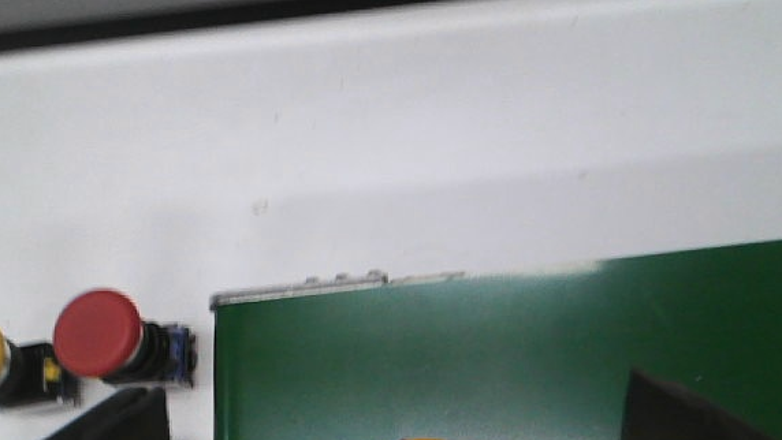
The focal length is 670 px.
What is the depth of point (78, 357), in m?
0.282
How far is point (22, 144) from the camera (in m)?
0.406
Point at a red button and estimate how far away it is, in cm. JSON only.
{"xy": [96, 338], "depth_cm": 28.3}
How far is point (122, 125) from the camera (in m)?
0.403
